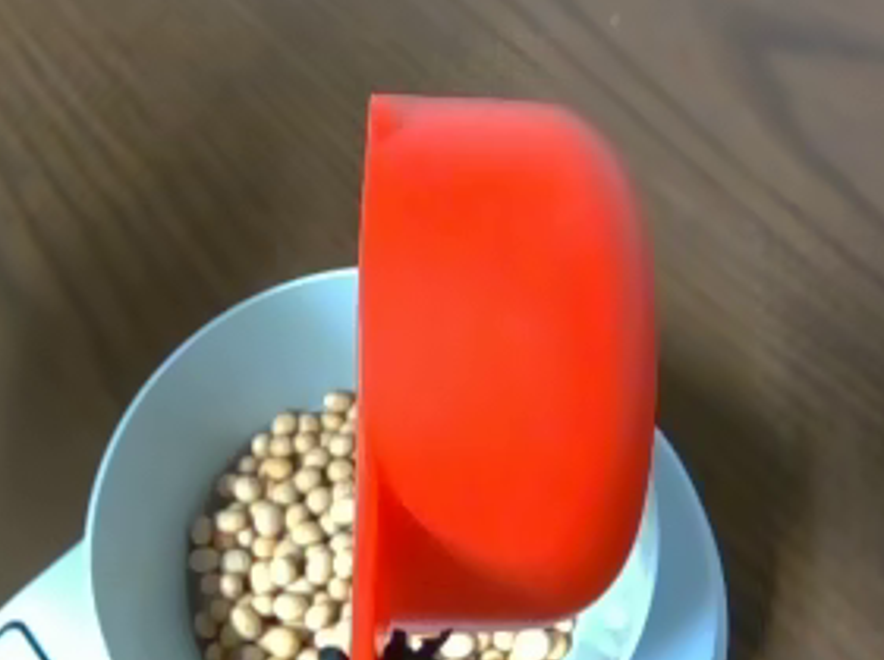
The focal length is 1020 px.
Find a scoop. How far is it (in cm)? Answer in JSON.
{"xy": [511, 381], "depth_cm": 9.0}
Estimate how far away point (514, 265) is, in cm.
9.3
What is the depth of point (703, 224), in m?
0.321
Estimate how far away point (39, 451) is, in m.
0.331
